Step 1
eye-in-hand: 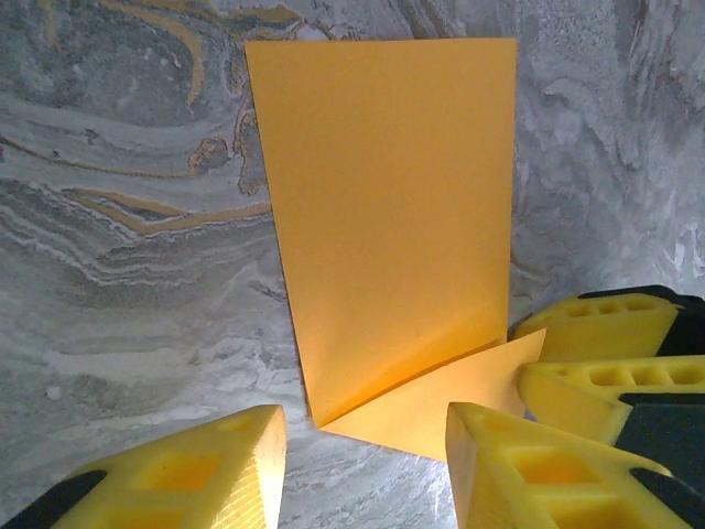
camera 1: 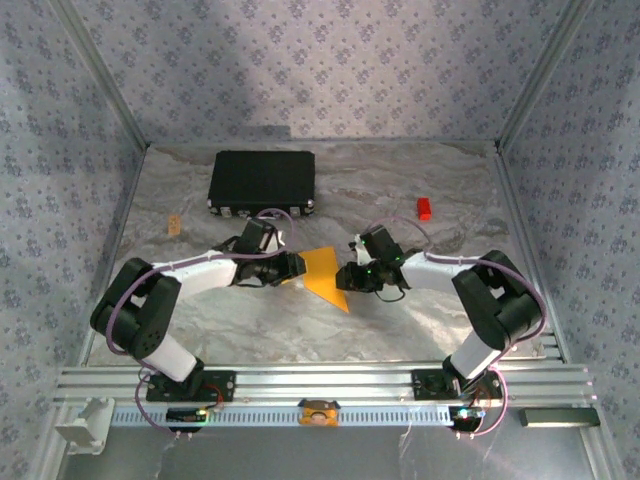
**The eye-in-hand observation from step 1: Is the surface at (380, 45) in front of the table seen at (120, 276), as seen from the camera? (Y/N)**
N

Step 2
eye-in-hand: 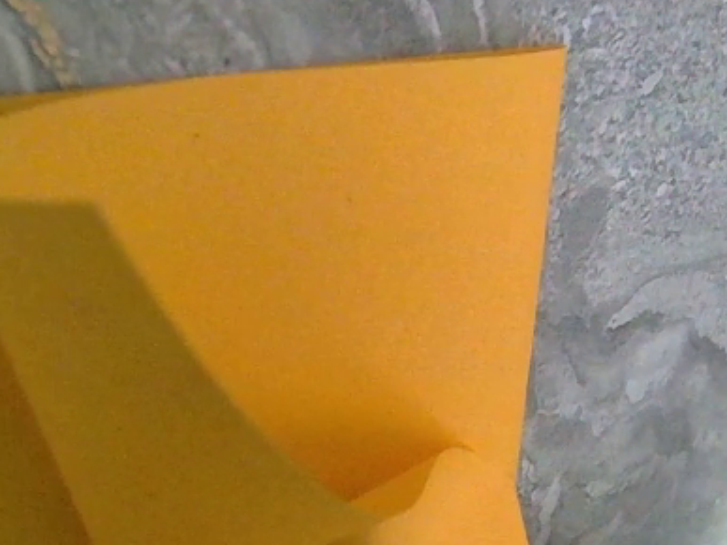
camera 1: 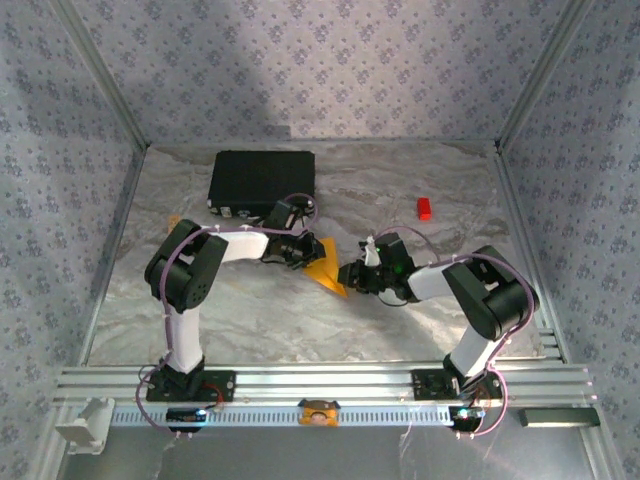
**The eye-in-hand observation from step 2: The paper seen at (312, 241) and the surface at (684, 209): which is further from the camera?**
surface at (684, 209)

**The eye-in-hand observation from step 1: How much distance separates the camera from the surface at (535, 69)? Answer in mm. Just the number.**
164

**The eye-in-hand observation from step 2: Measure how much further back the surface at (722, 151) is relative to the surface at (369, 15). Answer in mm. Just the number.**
67

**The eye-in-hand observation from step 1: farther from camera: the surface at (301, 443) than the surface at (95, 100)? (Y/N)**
Y

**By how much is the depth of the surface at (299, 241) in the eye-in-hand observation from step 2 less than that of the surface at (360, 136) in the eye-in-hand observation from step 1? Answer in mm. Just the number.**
49

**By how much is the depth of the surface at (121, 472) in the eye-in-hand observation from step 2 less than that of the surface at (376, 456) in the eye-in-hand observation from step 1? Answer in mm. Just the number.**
91

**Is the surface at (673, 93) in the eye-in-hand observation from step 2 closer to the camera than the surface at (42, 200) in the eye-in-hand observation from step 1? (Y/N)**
N

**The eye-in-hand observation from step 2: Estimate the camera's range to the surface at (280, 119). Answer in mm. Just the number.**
64

